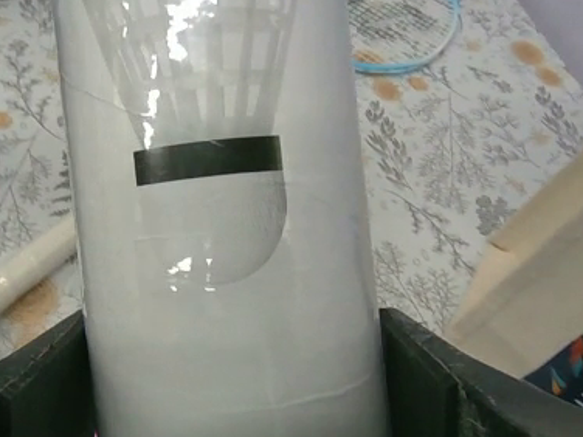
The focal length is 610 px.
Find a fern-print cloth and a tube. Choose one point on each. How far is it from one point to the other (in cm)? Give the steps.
Fern-print cloth: pixel (465, 135), depth: about 58.9 cm
Tube: pixel (200, 14), depth: about 10.3 cm
Difference across the image: about 23.4 cm
Depth difference = 58.9 - 10.3 = 48.6 cm
Distance = sqrt(difference across the image^2 + depth difference^2) = sqrt(23.4^2 + 48.6^2) = 53.9 cm
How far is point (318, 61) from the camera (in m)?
0.110
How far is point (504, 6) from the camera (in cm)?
72.6
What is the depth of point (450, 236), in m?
0.516
